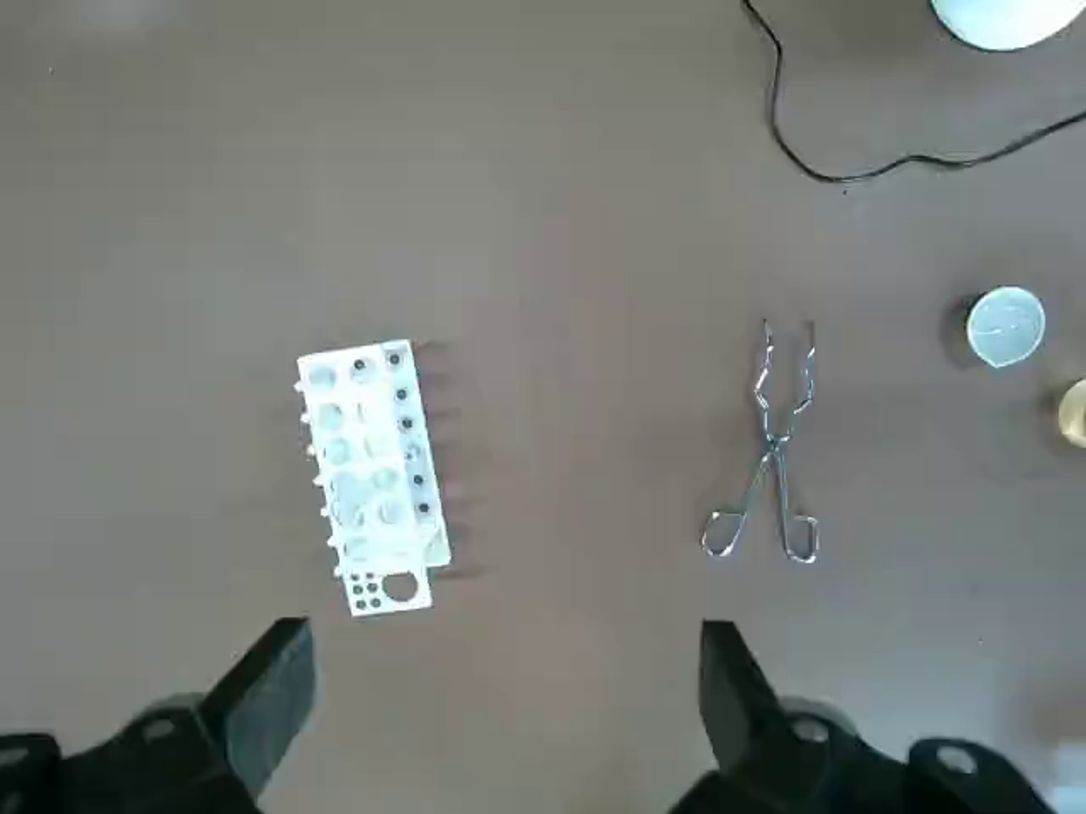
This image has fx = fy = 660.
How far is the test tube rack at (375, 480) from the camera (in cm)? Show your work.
True span ≈ 22.1 cm
Edge pixels: (351, 348), (401, 611)
Span in the image = √((401 - 351)² + (611 - 348)²) = 268 px
Depth = focal length × true span / span in the image = 660 × 22.1 / 268 = 54.4 cm
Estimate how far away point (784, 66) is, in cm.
55.6
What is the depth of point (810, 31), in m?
0.550
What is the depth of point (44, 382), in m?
0.631
